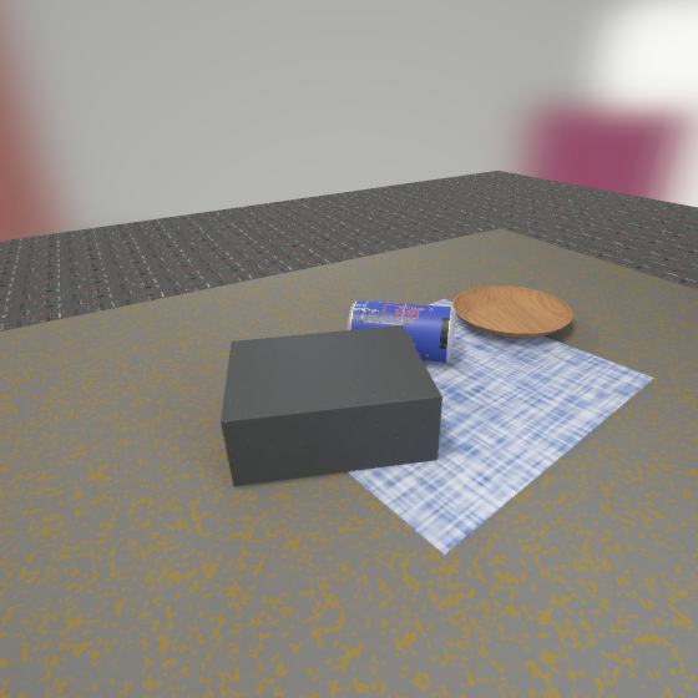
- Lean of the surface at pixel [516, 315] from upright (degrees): 90
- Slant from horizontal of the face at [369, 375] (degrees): 0
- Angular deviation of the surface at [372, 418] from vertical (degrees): 0
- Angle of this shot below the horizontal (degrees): 29
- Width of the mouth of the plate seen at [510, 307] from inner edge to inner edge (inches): 6.0
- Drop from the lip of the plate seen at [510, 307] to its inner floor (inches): 0.7
